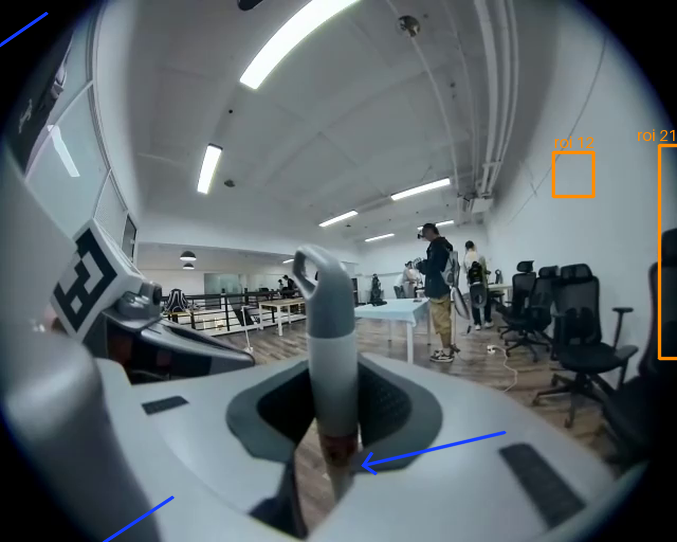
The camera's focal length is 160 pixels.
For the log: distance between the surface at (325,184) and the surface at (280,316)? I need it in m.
3.36 metres
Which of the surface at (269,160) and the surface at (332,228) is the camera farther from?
the surface at (332,228)
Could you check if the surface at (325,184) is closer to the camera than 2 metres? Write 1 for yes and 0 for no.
0
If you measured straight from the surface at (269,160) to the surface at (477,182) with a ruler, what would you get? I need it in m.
4.51 metres
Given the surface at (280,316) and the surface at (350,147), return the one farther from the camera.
the surface at (280,316)
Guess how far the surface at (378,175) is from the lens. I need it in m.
3.41 metres
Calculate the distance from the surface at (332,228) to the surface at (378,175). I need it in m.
3.20 metres
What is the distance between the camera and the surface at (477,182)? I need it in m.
2.57 metres
